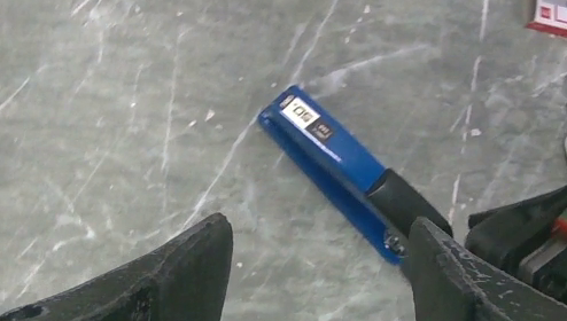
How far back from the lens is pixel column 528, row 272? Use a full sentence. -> Pixel column 528, row 272 is at a depth of 168 mm.
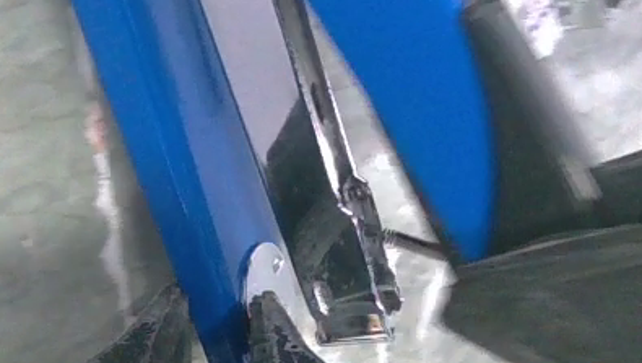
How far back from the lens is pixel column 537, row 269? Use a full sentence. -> Pixel column 537, row 269 is at a depth of 114 mm.
